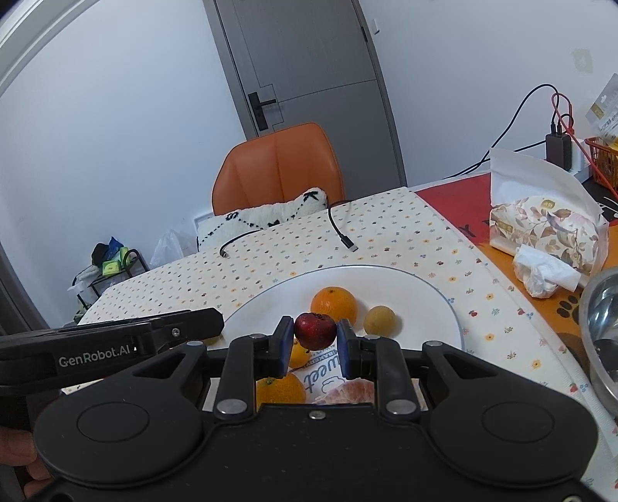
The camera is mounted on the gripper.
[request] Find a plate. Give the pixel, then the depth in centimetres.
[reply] 410,286, 24cm
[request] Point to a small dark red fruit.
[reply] 315,331
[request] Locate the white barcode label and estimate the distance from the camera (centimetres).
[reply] No white barcode label visible
